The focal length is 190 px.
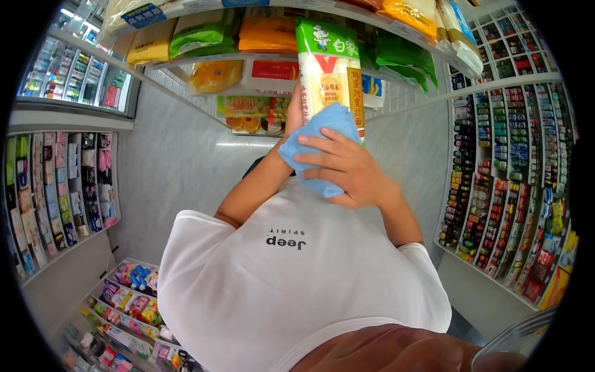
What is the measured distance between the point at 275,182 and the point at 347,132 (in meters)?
0.159

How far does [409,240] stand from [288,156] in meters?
0.332

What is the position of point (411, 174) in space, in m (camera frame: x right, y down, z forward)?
(1.170, -0.132, 1.617)

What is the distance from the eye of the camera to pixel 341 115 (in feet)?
0.868

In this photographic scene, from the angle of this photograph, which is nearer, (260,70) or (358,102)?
(358,102)

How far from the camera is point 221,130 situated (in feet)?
4.668

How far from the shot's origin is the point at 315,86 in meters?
0.250

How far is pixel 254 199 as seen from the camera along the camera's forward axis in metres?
0.364

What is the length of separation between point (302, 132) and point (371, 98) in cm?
44.0

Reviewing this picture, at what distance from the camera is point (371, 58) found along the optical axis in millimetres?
319

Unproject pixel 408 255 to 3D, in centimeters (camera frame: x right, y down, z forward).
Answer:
(23.3, 13.6, 31.6)

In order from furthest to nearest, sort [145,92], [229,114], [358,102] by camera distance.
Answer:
[145,92] > [229,114] > [358,102]

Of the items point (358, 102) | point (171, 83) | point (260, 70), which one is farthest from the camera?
point (260, 70)

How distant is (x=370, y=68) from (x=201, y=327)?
1.668 ft

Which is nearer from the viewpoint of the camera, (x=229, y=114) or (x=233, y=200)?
(x=233, y=200)

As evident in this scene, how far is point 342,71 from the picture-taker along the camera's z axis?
0.858ft

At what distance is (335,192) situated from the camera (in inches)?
10.55

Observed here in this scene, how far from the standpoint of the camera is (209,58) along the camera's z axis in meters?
0.312

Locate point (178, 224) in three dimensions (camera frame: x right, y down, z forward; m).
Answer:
(-0.183, 0.058, 0.260)

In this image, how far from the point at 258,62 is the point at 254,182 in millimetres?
441

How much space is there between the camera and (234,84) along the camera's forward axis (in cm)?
54.5

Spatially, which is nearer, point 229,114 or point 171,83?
point 171,83

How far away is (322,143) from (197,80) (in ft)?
1.763
